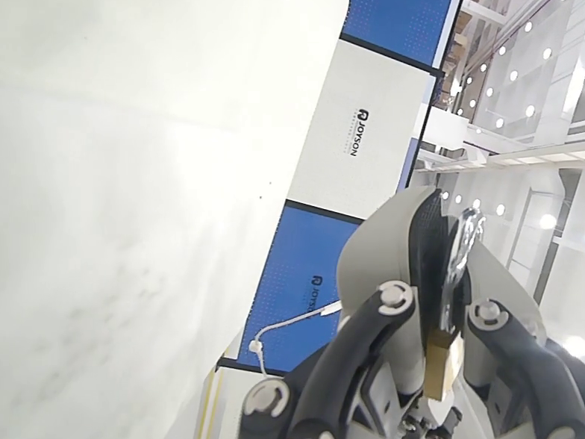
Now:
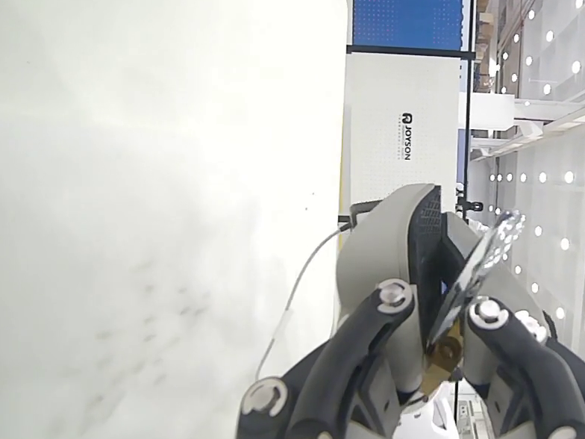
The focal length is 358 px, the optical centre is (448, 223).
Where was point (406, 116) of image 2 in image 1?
[362, 113]
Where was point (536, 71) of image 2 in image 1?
[493, 103]
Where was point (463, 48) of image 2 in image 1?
[434, 64]
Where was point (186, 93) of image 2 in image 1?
[203, 82]
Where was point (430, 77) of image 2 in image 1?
[395, 81]
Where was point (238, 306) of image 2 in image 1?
[183, 290]
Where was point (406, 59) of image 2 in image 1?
[376, 57]
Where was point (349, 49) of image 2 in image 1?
hidden
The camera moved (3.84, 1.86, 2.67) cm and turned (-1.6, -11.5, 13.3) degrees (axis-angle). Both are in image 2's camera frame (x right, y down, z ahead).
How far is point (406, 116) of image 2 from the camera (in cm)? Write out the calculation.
Same point in image 1: (362, 113)
Lens distortion: small
Without the rotation = (362, 113) rotated by (1.6, 11.5, -13.3) degrees = (411, 120)
Disparity in x = 411 - 406 = 5 px, too small to triangulate
Estimated depth ~ 315.4 cm
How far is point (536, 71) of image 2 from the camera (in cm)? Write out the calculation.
Same point in image 1: (493, 103)
Lens distortion: small
Without the rotation = (493, 103) rotated by (1.6, 11.5, -13.3) degrees = (537, 71)
Disparity in x = 537 - 536 = 1 px, too small to triangulate
Estimated depth ~ 825.0 cm
